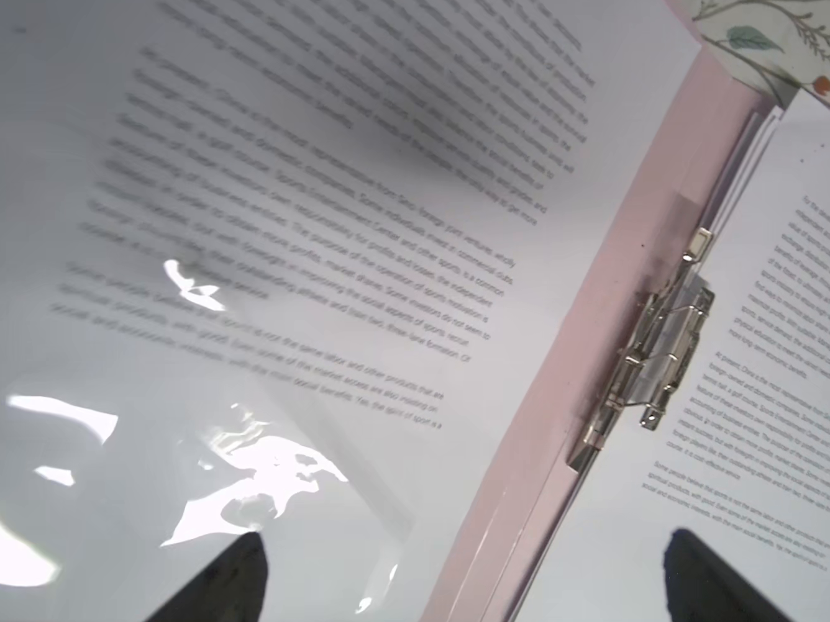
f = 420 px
Operator: lateral offset of the metal clip at (654, 349) from the end effector's fingertips.
[a] left 10 cm
[b] right 10 cm
Robot: b
Operator: remaining fingertip advance to the metal clip at (654, 349)?
[a] 12 cm
[b] 25 cm
Robot: a
